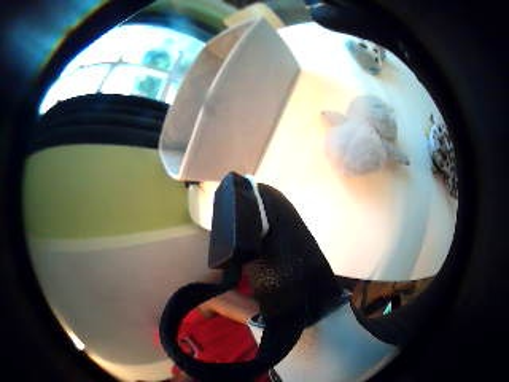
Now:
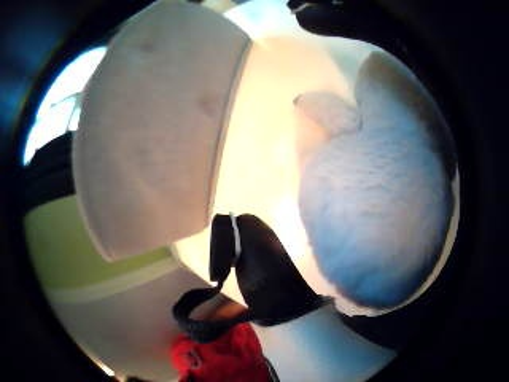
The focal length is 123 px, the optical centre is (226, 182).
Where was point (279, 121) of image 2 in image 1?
[306, 118]
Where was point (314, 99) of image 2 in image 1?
[325, 109]
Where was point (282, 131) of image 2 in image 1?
[307, 123]
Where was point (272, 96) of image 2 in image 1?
[303, 104]
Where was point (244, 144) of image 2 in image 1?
[285, 127]
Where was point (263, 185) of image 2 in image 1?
[294, 151]
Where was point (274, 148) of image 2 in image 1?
[302, 131]
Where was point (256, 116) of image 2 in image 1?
[294, 114]
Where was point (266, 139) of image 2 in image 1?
[298, 126]
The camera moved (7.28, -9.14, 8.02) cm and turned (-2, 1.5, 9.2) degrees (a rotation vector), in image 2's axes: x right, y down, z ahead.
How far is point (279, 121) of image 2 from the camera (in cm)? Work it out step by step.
Same point in image 1: (306, 118)
Lens distortion: too large to triangulate
Depth by eye ≈ 11.4 cm
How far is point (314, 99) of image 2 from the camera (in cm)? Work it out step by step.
Same point in image 1: (325, 109)
Lens distortion: too large to triangulate
Depth by eye ≈ 8.6 cm
